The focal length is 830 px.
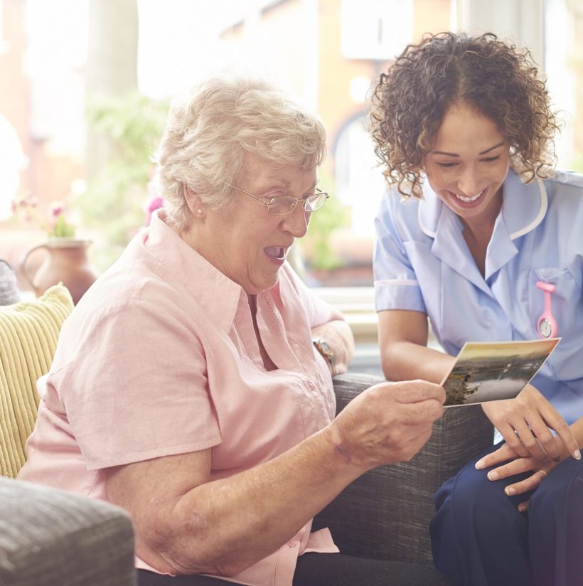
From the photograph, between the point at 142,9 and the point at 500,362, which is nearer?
the point at 500,362

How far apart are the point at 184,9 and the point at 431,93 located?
1665 mm

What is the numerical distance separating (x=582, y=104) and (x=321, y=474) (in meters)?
2.50

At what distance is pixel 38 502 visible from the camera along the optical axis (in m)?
0.89

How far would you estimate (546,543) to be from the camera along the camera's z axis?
144 centimetres

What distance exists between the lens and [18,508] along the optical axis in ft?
2.85

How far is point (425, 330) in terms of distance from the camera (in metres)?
1.91

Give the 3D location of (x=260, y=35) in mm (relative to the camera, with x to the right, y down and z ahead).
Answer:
(-116, -968, 3119)

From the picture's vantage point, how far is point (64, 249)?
89.8 inches

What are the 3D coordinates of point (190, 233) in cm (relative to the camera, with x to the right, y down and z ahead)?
(-17, -10, 144)

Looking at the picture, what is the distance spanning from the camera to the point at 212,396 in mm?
1286

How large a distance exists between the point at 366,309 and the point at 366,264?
23 centimetres

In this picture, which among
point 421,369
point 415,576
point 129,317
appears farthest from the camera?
point 421,369

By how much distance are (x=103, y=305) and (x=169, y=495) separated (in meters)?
0.30

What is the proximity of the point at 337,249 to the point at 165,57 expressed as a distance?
3.14 feet

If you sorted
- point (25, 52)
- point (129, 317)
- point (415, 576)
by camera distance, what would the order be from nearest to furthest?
point (129, 317), point (415, 576), point (25, 52)

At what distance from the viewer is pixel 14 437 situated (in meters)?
1.47

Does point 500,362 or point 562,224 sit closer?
point 500,362

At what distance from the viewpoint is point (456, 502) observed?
151 centimetres

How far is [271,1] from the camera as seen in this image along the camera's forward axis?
10.2ft

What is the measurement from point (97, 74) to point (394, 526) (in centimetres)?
205

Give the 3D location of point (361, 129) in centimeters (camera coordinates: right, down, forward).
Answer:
(27, -64, 322)
